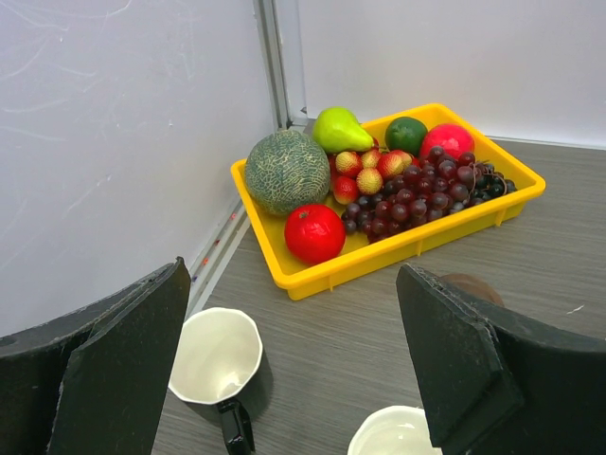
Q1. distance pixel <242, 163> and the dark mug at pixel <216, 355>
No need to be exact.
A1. 0.29 meters

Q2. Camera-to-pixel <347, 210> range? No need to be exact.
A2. 0.50 meters

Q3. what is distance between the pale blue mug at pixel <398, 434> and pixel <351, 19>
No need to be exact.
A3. 0.60 meters

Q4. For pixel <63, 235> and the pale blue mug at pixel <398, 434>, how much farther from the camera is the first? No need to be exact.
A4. 0.08 meters

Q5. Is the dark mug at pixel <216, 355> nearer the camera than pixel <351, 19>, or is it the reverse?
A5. the dark mug at pixel <216, 355>

